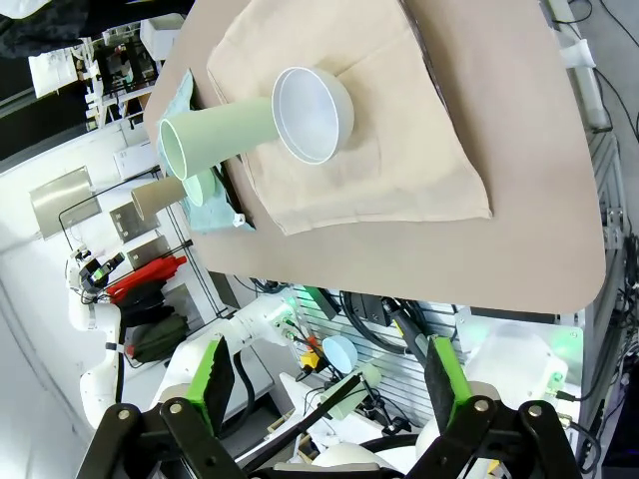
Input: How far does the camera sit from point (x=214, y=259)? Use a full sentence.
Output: Seen from the camera, point (x=214, y=259) lies at a depth of 1.10 m.
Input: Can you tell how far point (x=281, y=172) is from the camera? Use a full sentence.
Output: The distance from the camera to point (x=281, y=172) is 0.56 m.
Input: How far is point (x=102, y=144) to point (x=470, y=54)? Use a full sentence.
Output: Point (x=470, y=54) lies at a distance from point (x=102, y=144) of about 4.09 m.
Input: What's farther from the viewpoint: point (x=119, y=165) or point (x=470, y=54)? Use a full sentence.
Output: Of point (x=119, y=165) and point (x=470, y=54), the more remote from the camera is point (x=119, y=165).
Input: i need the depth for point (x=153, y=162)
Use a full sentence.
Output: Point (x=153, y=162) appears at a camera distance of 3.76 m.
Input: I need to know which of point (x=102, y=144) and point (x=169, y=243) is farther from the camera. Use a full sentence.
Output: Checking point (x=102, y=144) against point (x=169, y=243), the farther from the camera turns out to be point (x=169, y=243).
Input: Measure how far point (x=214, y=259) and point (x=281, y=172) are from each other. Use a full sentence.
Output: The actual distance between point (x=214, y=259) and point (x=281, y=172) is close to 0.62 m.
